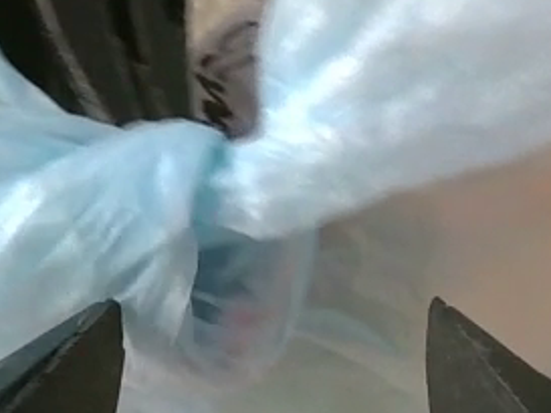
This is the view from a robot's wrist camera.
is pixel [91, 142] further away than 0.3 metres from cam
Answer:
no
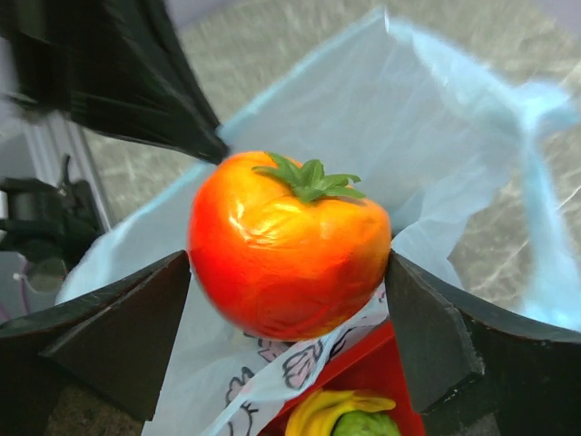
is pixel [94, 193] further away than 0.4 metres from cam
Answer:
yes
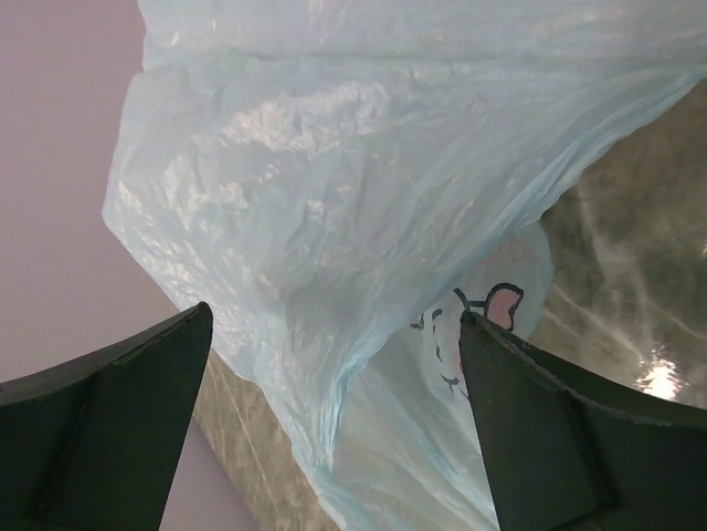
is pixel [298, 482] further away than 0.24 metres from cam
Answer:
yes
